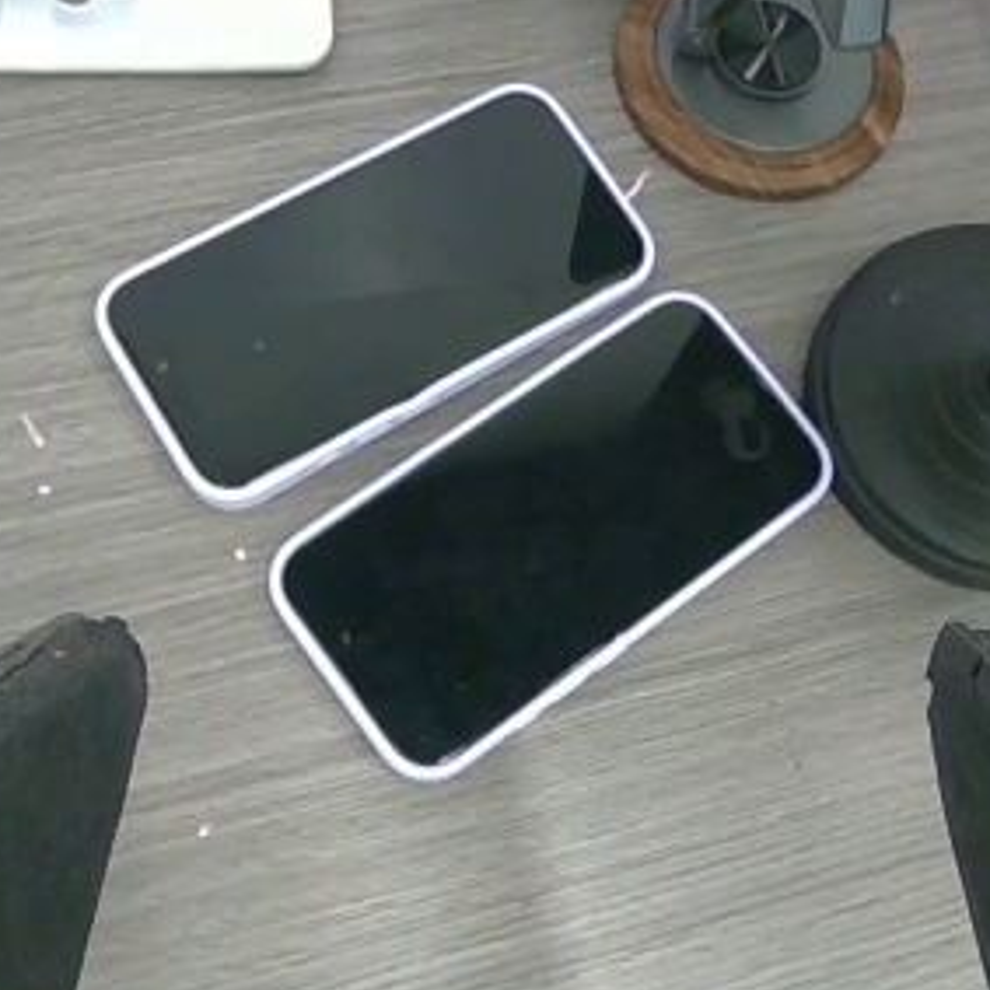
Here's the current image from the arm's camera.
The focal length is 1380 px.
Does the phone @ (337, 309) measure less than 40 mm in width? nope
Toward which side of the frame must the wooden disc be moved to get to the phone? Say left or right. left
